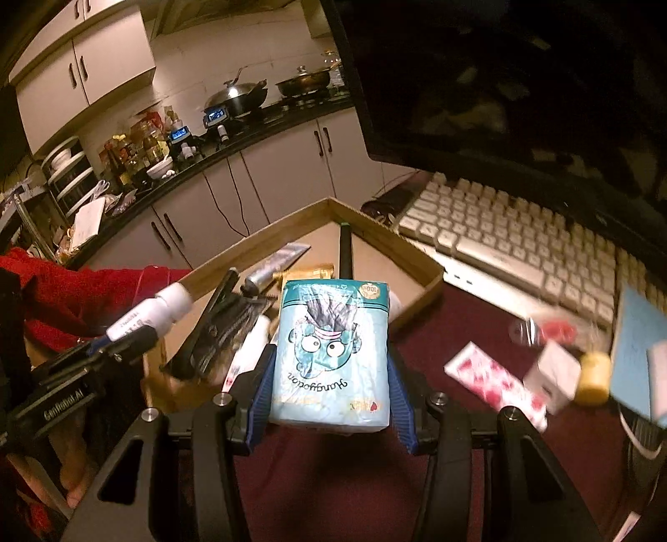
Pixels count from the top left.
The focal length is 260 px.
[request] Compared to the light blue tissue pack, does the pink tube located at [492, 384] lie to the left or the right in this wrist-camera image?
[reply] Right
[request] in this photo, which way does the keyboard located at [521, 250] have to slide to end up at the light blue tissue pack: right or left?
[reply] Left
[request] Where is the pink tube located at [492, 384] relative to the silver tube located at [275, 263] in the image, left or right?
[reply] Right
[request] The pink tube located at [492, 384] won't move. To reach it, does the keyboard located at [521, 250] go up or down in the image?
[reply] Down
